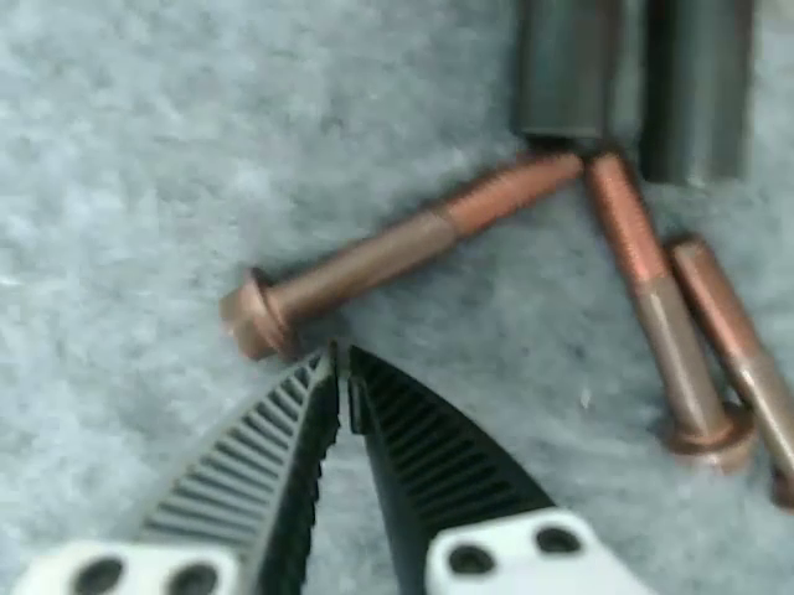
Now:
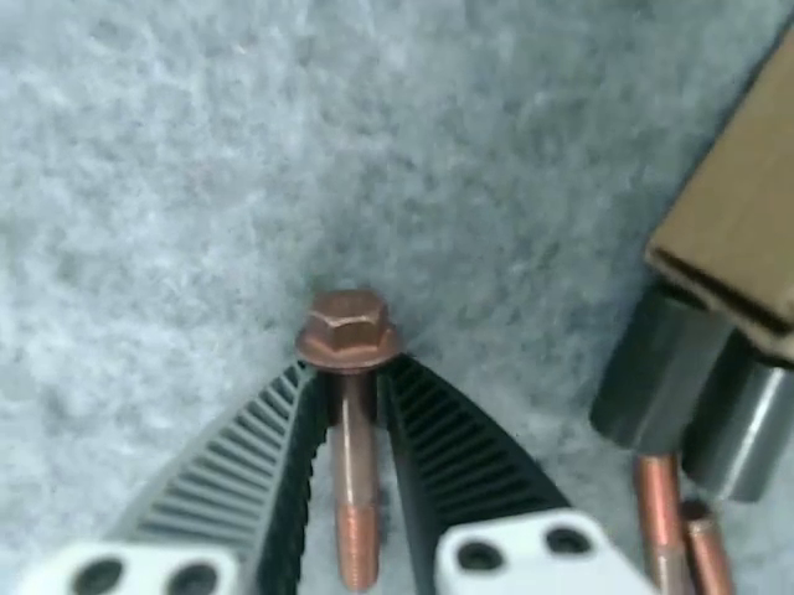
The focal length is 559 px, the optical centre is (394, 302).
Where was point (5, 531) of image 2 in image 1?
out of view
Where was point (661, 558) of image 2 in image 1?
[653, 301]
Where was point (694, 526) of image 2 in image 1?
[680, 252]
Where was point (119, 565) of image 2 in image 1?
on the gripper
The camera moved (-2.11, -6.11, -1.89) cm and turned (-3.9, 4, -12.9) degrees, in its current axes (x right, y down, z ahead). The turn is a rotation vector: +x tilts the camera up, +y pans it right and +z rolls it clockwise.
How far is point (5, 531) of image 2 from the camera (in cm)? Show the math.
Match in image 1: out of view, so can't triangulate
Estimated depth ≈ 13.9 cm
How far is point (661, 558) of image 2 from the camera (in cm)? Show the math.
Match in image 1: (653, 301)
Lens distortion: small
Without the rotation = (653, 301) rotated by (3.9, -4, 12.9) degrees = (605, 316)
Disparity in y = 316 - 558 = -242 px
Pixels from centre = 316 - 302 = 14 px
Depth = (focal length * move down - pixels from centre * move ahead) / disparity = (559 * (-6.11) - 14 * (-1.89)) / (-242) = (-3415.49 - (-26.46)) / (-242) = -3389.03 / (-242) = 14.0 cm
